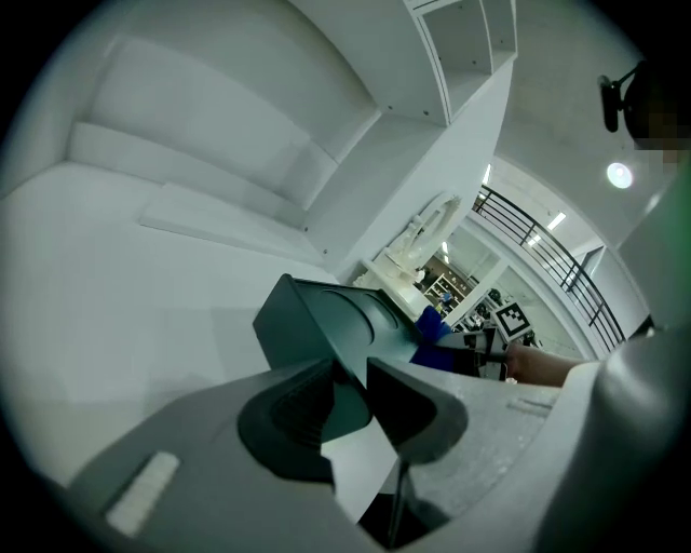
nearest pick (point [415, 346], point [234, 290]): point [234, 290]
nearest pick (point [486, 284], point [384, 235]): point [384, 235]
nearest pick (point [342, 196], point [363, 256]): point [342, 196]
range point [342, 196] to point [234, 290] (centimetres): 39.2
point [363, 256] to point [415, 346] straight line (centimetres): 79.2
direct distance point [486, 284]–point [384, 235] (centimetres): 314.5
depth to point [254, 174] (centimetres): 35.7
